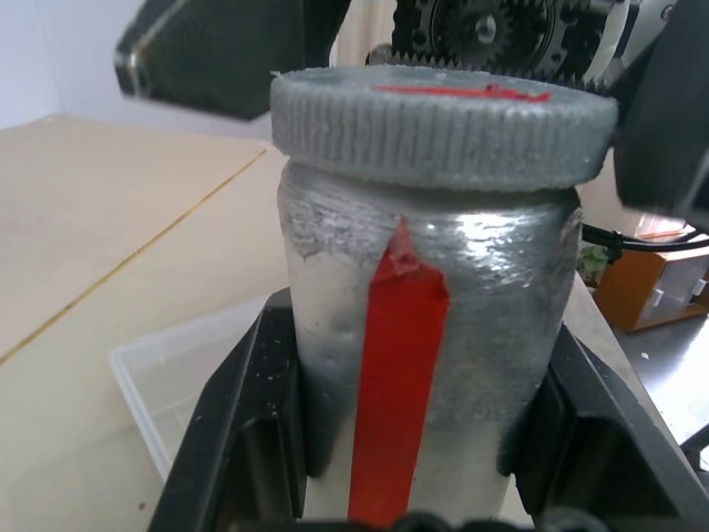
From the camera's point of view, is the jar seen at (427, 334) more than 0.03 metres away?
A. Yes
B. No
A
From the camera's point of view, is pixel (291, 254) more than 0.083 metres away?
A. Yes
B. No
B
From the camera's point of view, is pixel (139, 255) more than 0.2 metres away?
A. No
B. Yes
B
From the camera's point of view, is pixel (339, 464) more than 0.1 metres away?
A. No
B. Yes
A
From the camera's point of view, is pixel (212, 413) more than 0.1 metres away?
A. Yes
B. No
B
